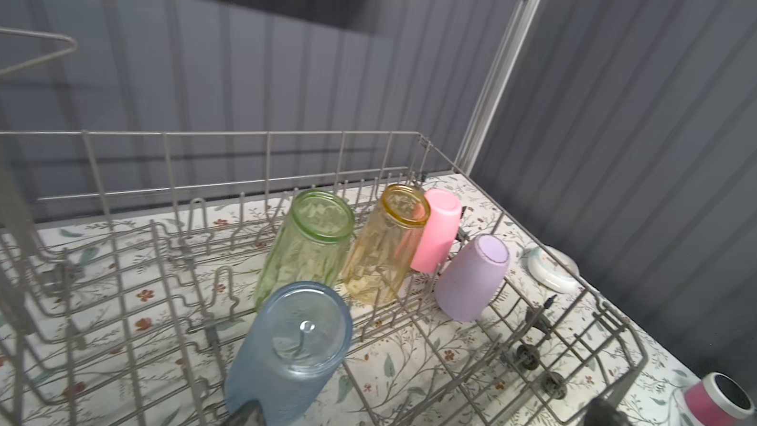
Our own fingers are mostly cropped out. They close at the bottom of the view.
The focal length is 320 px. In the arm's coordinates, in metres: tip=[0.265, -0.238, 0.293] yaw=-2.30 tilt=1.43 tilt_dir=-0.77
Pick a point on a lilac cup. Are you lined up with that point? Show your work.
Lilac cup: at (469, 282)
Spot straight below the gripper: below the image
Gap right in the image ≈ 0.113 m
Gap up in the image ≈ 0.255 m
Image right, in the arm's axes = (cos(yaw), sin(yaw)) = (cos(-2.30), sin(-2.30)) = (-0.666, -0.746)
Image up, in the arm's axes = (-sin(yaw), cos(yaw)) = (0.746, -0.666)
Move = gap right · image right + gap up · image up = 0.113 · (-0.666, -0.746) + 0.255 · (0.746, -0.666) = (0.115, -0.254) m
New position = tip + move = (0.265, -0.238) + (0.115, -0.254) = (0.380, -0.492) m
Length of the move = √(0.115² + (-0.254)²) = 0.279 m
Lined up (within 0.02 m)? 0.279 ≥ 0.02, so no
